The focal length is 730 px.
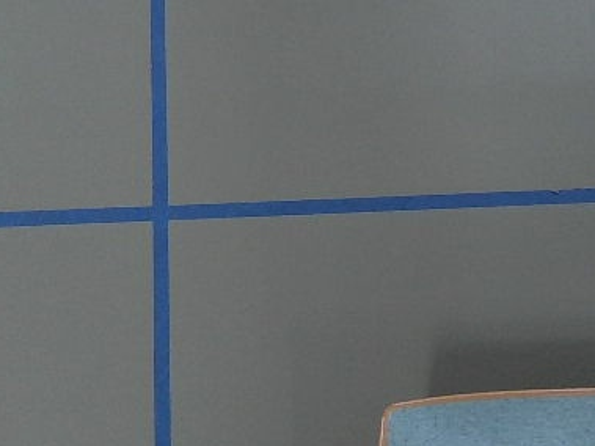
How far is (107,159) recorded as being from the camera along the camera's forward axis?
0.500m

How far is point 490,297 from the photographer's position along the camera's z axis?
1.587 ft

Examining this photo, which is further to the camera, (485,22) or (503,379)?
(485,22)

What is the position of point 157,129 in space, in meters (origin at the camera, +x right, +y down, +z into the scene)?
(-0.095, -0.064, 0.504)

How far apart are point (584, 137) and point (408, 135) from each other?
4.89 inches

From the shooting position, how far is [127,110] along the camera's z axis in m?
0.506

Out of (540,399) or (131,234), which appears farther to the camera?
(131,234)

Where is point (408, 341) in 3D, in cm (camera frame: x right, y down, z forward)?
(7.4, 7.8, 47.9)

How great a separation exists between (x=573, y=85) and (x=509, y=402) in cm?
23.5

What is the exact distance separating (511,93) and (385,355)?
204 mm

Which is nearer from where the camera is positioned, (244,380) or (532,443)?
(532,443)

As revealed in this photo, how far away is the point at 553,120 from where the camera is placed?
19.86 inches

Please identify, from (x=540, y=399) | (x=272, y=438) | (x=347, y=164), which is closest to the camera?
(x=540, y=399)

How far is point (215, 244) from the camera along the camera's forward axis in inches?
19.30

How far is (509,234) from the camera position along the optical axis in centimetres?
49.1

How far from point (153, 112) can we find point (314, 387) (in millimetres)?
216

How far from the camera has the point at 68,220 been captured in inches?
19.42

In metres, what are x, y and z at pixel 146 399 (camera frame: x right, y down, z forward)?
(-0.096, 0.113, 0.474)

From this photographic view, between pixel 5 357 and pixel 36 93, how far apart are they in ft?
0.583

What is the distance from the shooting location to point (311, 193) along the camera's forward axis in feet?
1.627

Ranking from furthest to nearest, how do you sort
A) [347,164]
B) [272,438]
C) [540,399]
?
1. [347,164]
2. [272,438]
3. [540,399]

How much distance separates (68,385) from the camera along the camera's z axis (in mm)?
475

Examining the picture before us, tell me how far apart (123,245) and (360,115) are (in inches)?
7.23
